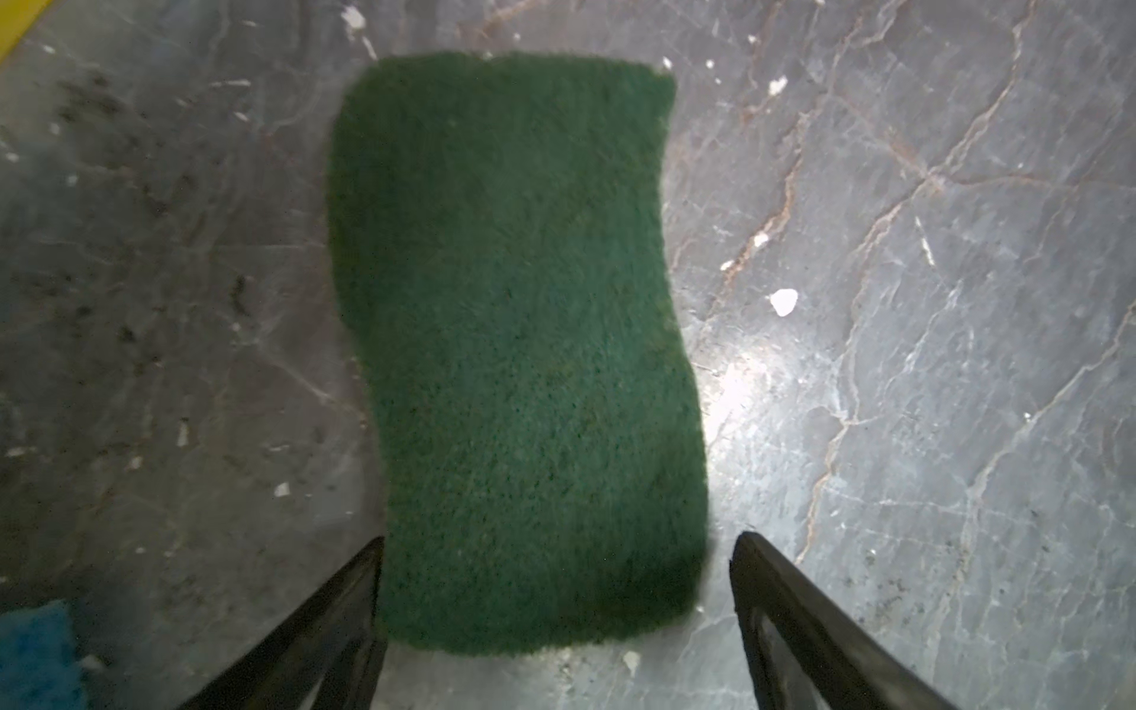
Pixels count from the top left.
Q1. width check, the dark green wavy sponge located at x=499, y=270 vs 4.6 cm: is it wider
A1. Yes

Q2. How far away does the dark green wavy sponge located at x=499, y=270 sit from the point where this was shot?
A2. 9.9 cm

